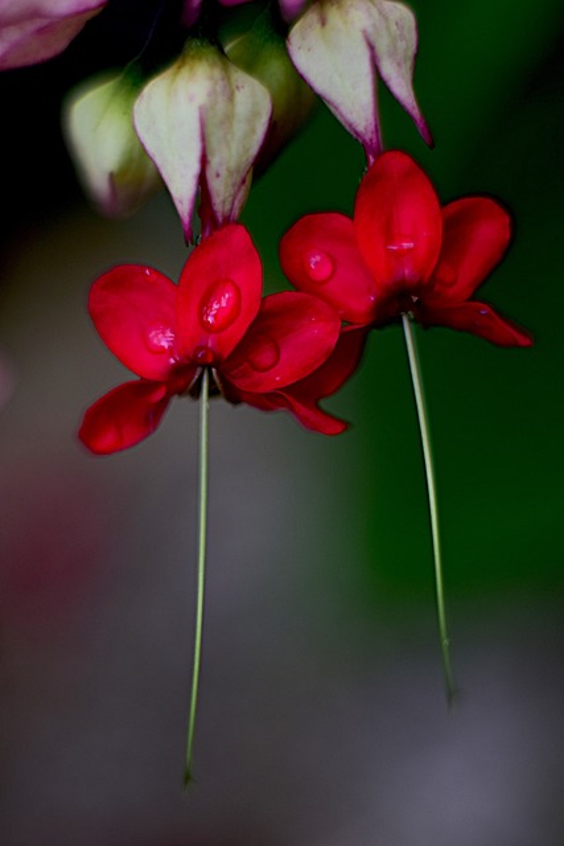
- breadth of the pale flower bud at (205,132) (centimeters): 1.1
- real length of the pair of red flowers at (299,321) (centimeters): 4.3
- physical length of the red petal at (313,386) (centimeters): 1.3
- viewer distance to the red petal at (313,386) (centimeters): 19.9
- the pale flower bud at (205,132) end-to-end length (centimeters): 1.7
